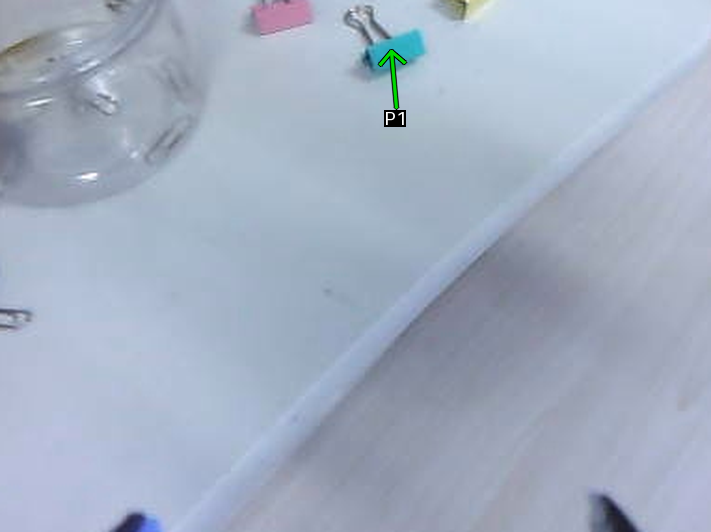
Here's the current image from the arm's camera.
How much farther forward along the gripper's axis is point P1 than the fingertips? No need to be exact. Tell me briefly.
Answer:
It's 0.29 meters.
